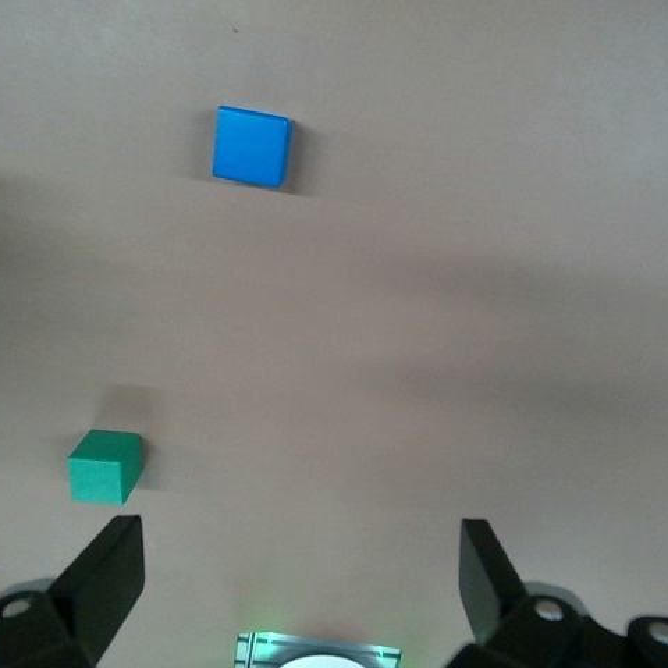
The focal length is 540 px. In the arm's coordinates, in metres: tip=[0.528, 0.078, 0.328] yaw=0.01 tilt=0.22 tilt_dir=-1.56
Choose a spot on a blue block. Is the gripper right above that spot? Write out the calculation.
Blue block: pixel (251, 152)
Where the gripper would land: (326, 279)
Gap right in the picture ≈ -0.052 m
Gap up in the picture ≈ 0.108 m
Picture right, in the arm's axes = (cos(yaw), sin(yaw)) = (cos(0.01), sin(0.01)) = (1.000, 0.010)
Picture up, in the arm's axes = (-sin(yaw), cos(yaw)) = (-0.010, 1.000)
Move = gap right × picture right + gap up × picture up = -0.052 × (1.000, 0.010) + 0.108 × (-0.010, 1.000) = (-0.053, 0.107) m
New position = tip + move = (0.528, 0.078) + (-0.053, 0.107) = (0.475, 0.185) m
Distance to move = √((-0.053)² + 0.107²) = 0.119 m
Lined up (within 0.02 m)? 0.119 ≥ 0.02, so no
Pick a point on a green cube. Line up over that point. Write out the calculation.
Green cube: pixel (106, 459)
Where the gripper would land: (326, 279)
Gap right in the picture ≈ -0.205 m
Gap up in the picture ≈ -0.158 m
Picture right, in the arm's axes = (cos(yaw), sin(yaw)) = (cos(0.01), sin(0.01)) = (1.000, 0.010)
Picture up, in the arm's axes = (-sin(yaw), cos(yaw)) = (-0.010, 1.000)
Move = gap right × picture right + gap up × picture up = -0.205 × (1.000, 0.010) + (-0.158) × (-0.010, 1.000) = (-0.203, -0.160) m
New position = tip + move = (0.528, 0.078) + (-0.203, -0.160) = (0.325, -0.082) m
Distance to move = √((-0.203)² + (-0.160)²) = 0.258 m
Lined up to begin with (within 0.02 m)? 0.258 ≥ 0.02, so no
